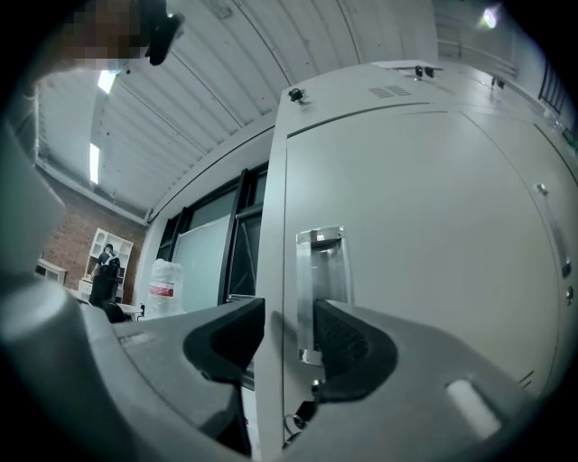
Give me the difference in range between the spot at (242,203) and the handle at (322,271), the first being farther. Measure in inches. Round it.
My estimate is 53 inches.
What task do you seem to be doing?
You seem to be reaching for the handle of a large pale cabinet, probably to open or close its door.
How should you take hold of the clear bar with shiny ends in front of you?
Close your jaws around the middle of the upright bar from both sides, then pull gently without twisting it.
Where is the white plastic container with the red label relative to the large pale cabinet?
It is to the left of the cabinet, in the background near the window.
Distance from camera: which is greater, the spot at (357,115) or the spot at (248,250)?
I think the spot at (248,250).
